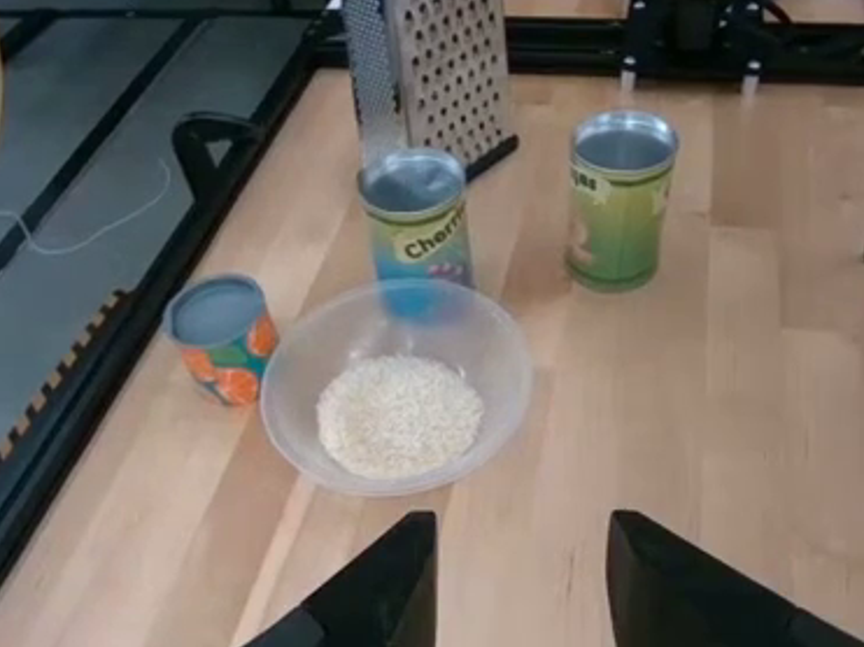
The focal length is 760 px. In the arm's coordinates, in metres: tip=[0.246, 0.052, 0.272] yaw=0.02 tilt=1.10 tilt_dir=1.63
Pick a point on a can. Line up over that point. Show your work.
Can: at (625, 143)
Where the gripper would land: below the picture
Offset right in the picture ≈ 0.090 m
Offset up in the picture ≈ 0.391 m
Picture right, in the arm's axes = (cos(yaw), sin(yaw)) = (cos(0.02), sin(0.02)) = (1.000, 0.020)
Picture up, in the arm's axes = (-sin(yaw), cos(yaw)) = (-0.020, 1.000)
Move = offset right × picture right + offset up × picture up = 0.090 × (1.000, 0.020) + 0.391 × (-0.020, 1.000) = (0.082, 0.393) m
Goal = tip + move = (0.246, 0.052) + (0.082, 0.393) = (0.328, 0.445) m
Distance to move = √(0.082² + 0.393²) = 0.401 m
Lined up before the move (within 0.02 m)? 0.401 ≥ 0.02, so no
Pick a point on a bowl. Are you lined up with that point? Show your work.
Bowl: at (420, 317)
Where the gripper would land: below the picture
Offset right in the picture ≈ -0.047 m
Offset up in the picture ≈ 0.311 m
Picture right, in the arm's axes = (cos(yaw), sin(yaw)) = (cos(0.02), sin(0.02)) = (1.000, 0.020)
Picture up, in the arm's axes = (-sin(yaw), cos(yaw)) = (-0.020, 1.000)
Move = offset right × picture right + offset up × picture up = -0.047 × (1.000, 0.020) + 0.311 × (-0.020, 1.000) = (-0.053, 0.310) m
Goal = tip + move = (0.246, 0.052) + (-0.053, 0.310) = (0.193, 0.362) m
Distance to move = √((-0.053)² + 0.310²) = 0.314 m
Lined up (within 0.02 m)? 0.314 ≥ 0.02, so no
